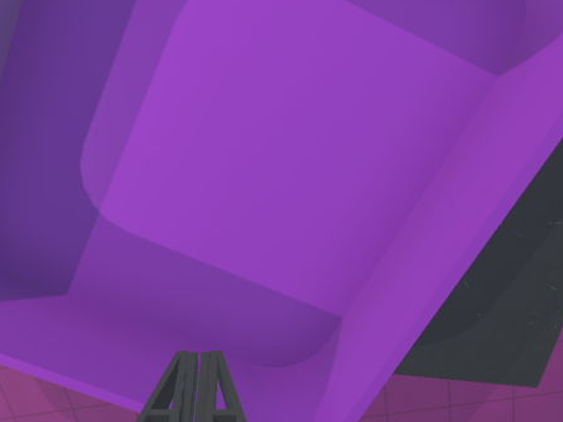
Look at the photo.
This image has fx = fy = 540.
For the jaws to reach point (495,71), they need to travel 14.9 cm right, 2.7 cm up and 20.6 cm forward.
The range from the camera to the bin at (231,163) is 32.2 cm.
